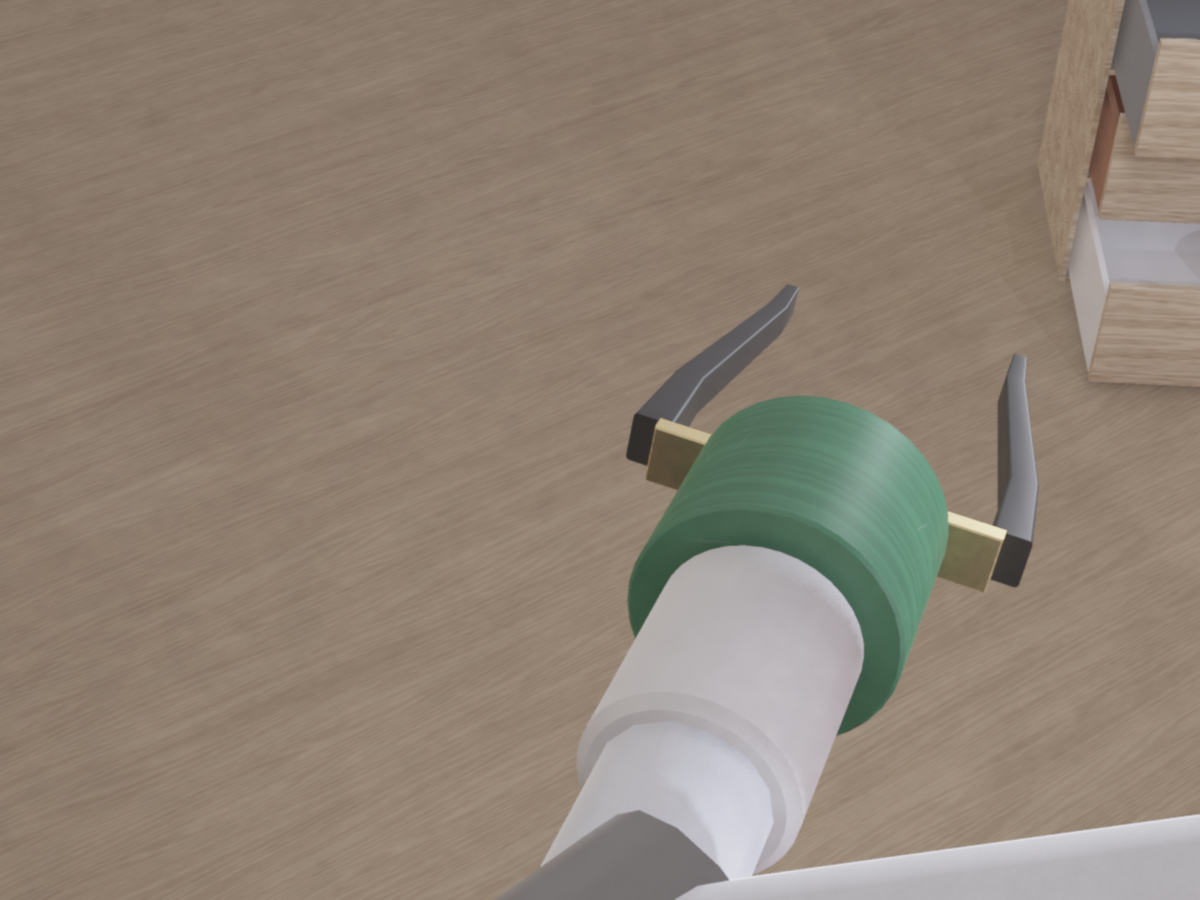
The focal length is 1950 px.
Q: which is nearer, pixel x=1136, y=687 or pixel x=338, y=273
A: Pixel x=1136, y=687
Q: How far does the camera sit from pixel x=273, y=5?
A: 3.2 m
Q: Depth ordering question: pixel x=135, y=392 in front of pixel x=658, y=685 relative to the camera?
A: Nope
